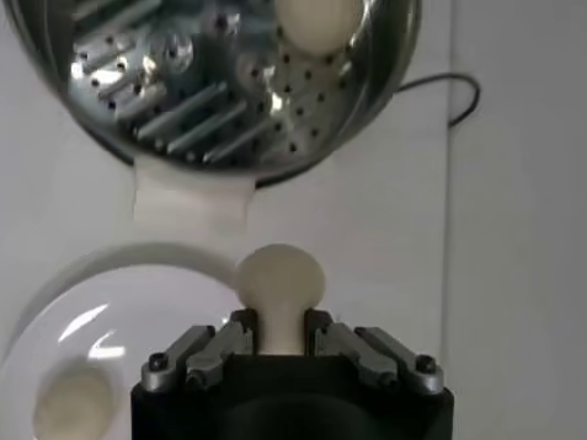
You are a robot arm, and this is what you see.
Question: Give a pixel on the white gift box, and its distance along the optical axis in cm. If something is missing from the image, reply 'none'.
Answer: none

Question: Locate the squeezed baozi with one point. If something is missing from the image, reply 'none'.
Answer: column 279, row 284

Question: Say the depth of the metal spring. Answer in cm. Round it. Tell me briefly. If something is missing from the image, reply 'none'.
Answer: none

